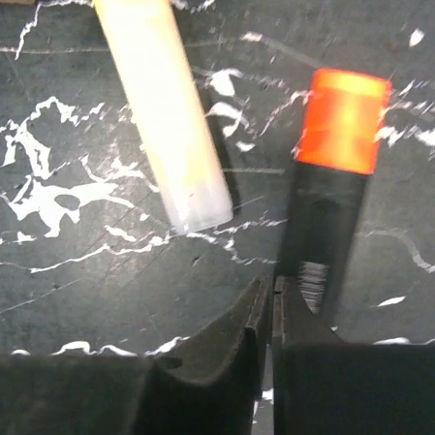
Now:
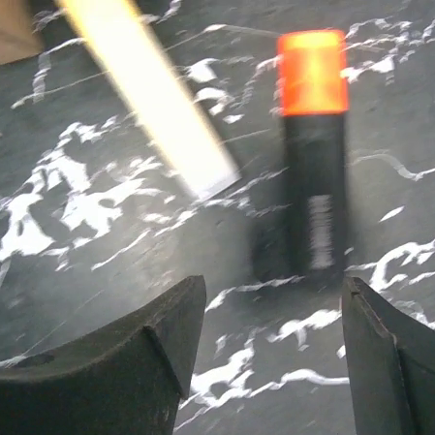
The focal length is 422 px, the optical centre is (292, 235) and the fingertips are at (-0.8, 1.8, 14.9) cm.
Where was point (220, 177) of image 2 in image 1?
[210, 210]
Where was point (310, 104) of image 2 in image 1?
[332, 155]
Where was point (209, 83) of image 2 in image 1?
[228, 99]
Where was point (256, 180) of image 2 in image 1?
[250, 224]
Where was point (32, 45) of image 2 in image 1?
out of view
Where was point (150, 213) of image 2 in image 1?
[115, 227]
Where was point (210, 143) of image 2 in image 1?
[210, 168]
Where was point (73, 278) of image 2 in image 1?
[1, 277]
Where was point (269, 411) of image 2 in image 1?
out of view
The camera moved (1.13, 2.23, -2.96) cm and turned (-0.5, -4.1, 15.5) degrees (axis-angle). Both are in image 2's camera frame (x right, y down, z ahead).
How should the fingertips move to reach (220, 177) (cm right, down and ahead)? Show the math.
Match in image 1: (210, 210)
Lens distortion: small
Corrected for the turn = (210, 210) rotated by (0.5, 4.1, -15.5) degrees = (236, 225)
Parallax in y = 225 - 177 = 48 px
Pixels from centre = 225 - 235 = -10 px
Depth = (focal length × move down - pixels from centre × move ahead) / parallax = (422 × 2.23 - (-10) × (-2.96)) / 48 = (941.06 - 29.6) / 48 = 911.46 / 48 = 19.0 cm
Right of the camera = (x - centre x) × depth / focal length = (220 - 292) × 19.0 / 422 = -3.2 cm
Down from the camera = (y - centre y) × depth / focal length = (177 - 235) × 19.0 / 422 = -2.6 cm
Offset = (right, down, depth) - fingertips = (-3.2, -2.6, 19.0) - (-0.8, 1.8, 14.9) = (-2.4, -4.4, 4.1) cm
Would the fingertips close on that exact spot? no
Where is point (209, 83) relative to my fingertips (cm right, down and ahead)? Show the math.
Match in image 1: (228, 99)
Lens distortion: small
Corrected for the turn = (228, 99) rotated by (0.5, 4.1, -15.5) degrees = (224, 114)
Parallax in y = 114 - 83 = 31 px
Pixels from centre = 114 - 235 = -121 px
Depth = (focal length × move down - pixels from centre × move ahead) / parallax = (422 × 2.23 - (-121) × (-2.96)) / 31 = (941.06 - 358.16) / 31 = 582.9 / 31 = 18.8 cm
Right of the camera = (x - centre x) × depth / focal length = (209 - 292) × 18.8 / 422 = -3.7 cm
Down from the camera = (y - centre y) × depth / focal length = (83 - 235) × 18.8 / 422 = -6.8 cm
Offset = (right, down, depth) - fingertips = (-3.7, -6.8, 18.8) - (-0.8, 1.8, 14.9) = (-2.9, -8.6, 3.9) cm
Would the fingertips close on that exact spot? no
